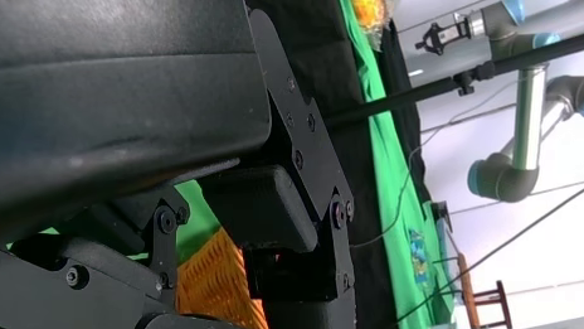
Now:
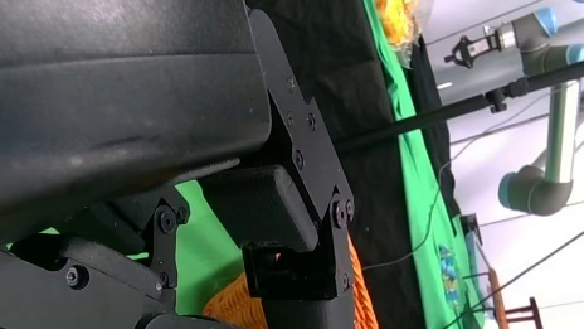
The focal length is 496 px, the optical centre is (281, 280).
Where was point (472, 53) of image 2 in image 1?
[442, 40]
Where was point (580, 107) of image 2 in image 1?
[546, 97]
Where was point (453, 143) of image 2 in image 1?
[424, 131]
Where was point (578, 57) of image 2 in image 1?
[543, 43]
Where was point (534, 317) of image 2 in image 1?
[500, 300]
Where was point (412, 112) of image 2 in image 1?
[382, 94]
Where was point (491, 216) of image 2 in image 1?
[461, 203]
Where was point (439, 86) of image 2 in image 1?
[410, 73]
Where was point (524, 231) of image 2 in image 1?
[488, 215]
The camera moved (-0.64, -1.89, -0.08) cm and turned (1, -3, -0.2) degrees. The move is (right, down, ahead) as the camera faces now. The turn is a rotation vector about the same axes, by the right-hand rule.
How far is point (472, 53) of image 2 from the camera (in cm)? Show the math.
Match in image 1: (442, 40)
Lens distortion: small
With the camera's turn undone = (442, 40) rotated by (-1, 3, 0.2) degrees = (471, 47)
Shift in y = 47 - 53 = -6 px, too small to triangulate
Estimated depth ≈ 136.3 cm
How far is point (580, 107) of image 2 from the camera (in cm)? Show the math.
Match in image 1: (546, 97)
Lens distortion: small
With the camera's turn undone = (546, 97) rotated by (-1, 3, 0.2) degrees = (579, 102)
Shift in y = 102 - 107 = -5 px, too small to triangulate
Estimated depth ≈ 149.9 cm
